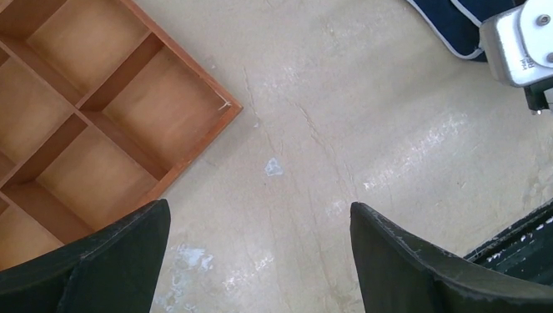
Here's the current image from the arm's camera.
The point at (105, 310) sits 9.3 cm from the camera.
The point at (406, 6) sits 32.9 cm from the camera.
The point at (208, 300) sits 34.2 cm from the camera.
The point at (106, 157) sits 31.6 cm from the camera.
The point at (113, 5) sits 30.4 cm from the camera.
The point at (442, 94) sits 34.1 cm from the camera.
